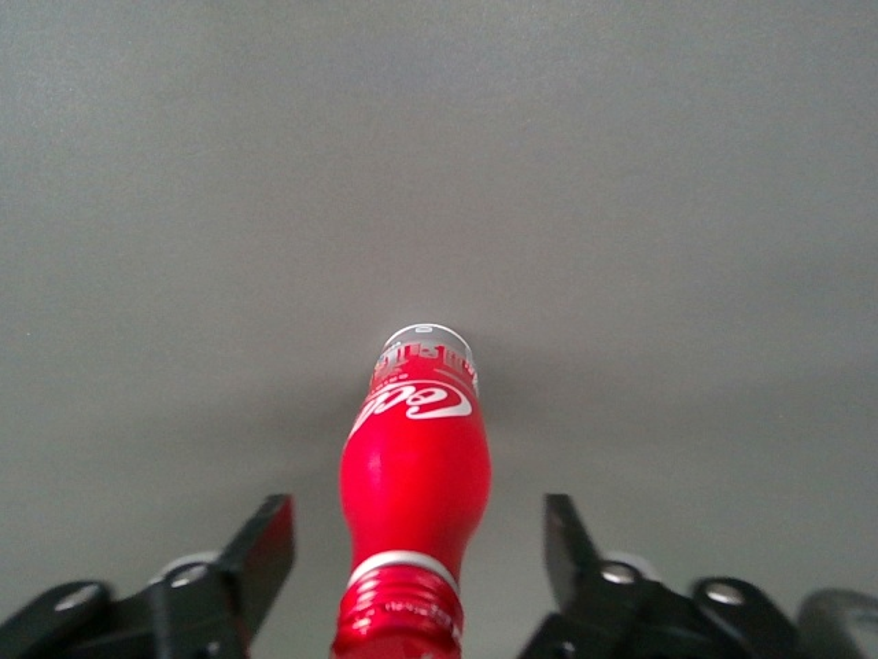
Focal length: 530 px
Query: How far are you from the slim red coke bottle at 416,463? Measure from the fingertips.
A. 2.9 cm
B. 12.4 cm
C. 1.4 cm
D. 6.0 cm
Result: C
